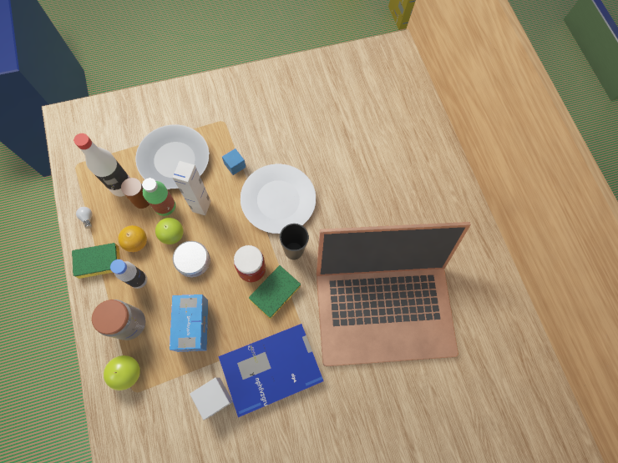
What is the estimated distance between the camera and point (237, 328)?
3.397ft

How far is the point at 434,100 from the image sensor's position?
1.268 m

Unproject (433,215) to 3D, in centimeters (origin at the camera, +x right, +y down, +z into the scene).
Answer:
(32.9, -4.2, 115.1)

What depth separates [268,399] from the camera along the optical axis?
968 millimetres

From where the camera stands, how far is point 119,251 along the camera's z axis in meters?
1.077

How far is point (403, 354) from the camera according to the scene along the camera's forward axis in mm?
1021

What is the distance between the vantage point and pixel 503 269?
3.645ft

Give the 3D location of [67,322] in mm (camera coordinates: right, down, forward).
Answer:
(-1044, 393, 1893)

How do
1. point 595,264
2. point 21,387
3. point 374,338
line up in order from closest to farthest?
point 595,264 → point 374,338 → point 21,387

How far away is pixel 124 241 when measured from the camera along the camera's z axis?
40.73 inches

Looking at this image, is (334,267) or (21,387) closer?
(334,267)

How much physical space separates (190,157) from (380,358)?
709mm

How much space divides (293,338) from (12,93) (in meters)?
1.382

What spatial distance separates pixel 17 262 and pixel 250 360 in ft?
5.025

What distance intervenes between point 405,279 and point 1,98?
155.1 cm

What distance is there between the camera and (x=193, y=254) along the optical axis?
105.3 cm

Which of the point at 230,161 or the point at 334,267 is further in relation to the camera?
the point at 230,161
